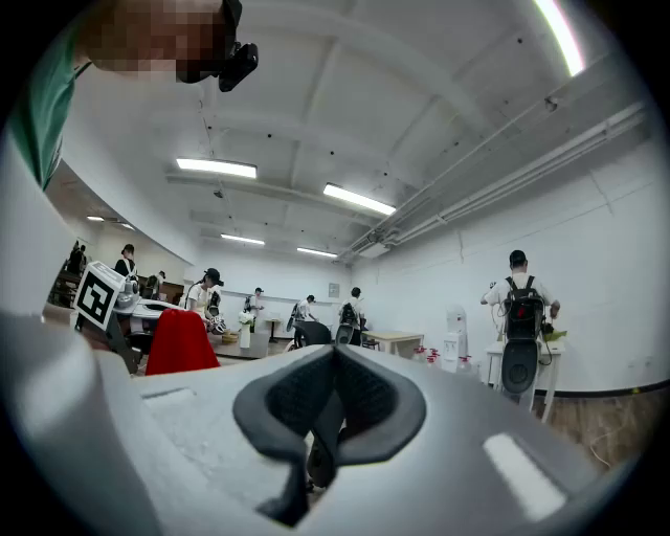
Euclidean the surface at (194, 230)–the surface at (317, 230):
4.19 m
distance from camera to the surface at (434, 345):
2.64 m
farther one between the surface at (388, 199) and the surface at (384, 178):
the surface at (388, 199)
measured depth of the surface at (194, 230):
4.11 m
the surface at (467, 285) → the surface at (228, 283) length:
6.62 m
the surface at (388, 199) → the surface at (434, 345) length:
3.37 m
